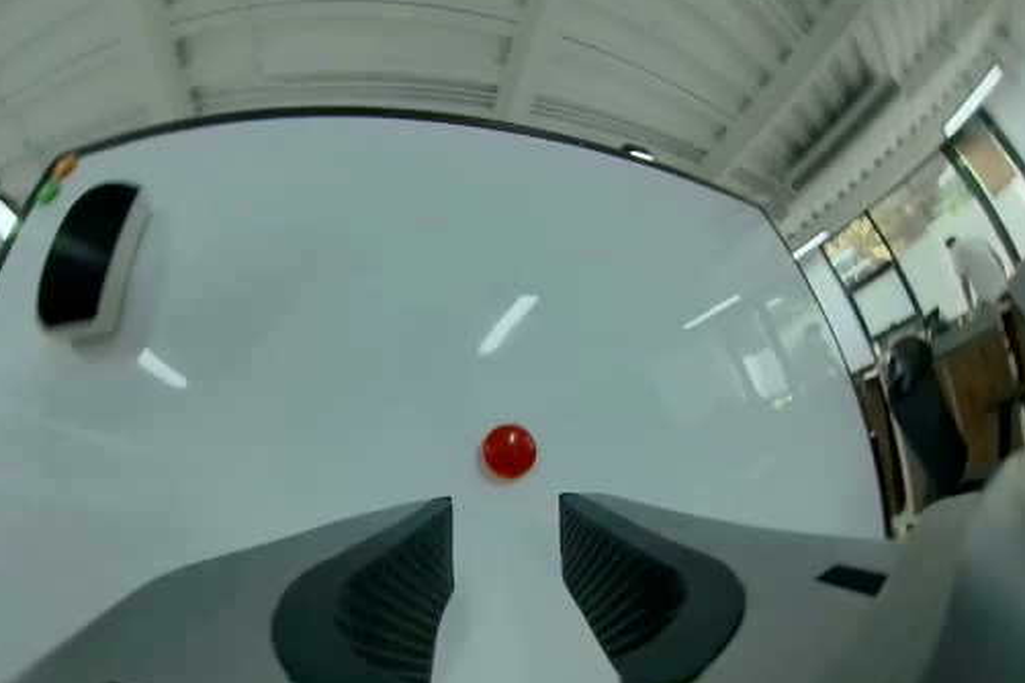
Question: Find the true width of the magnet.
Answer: 3.1 centimetres

